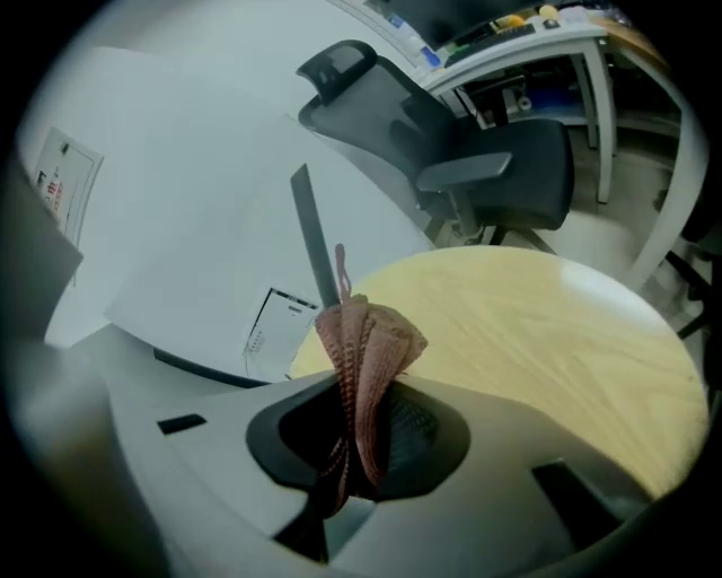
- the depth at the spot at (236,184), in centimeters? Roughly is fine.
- 38 cm
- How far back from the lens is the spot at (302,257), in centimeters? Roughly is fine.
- 54 cm
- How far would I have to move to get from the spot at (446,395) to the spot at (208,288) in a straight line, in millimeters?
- 634 mm
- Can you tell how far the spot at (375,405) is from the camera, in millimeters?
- 84 mm
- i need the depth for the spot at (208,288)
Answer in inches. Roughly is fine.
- 17 in
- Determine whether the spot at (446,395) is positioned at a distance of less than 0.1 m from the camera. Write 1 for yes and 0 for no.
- 1
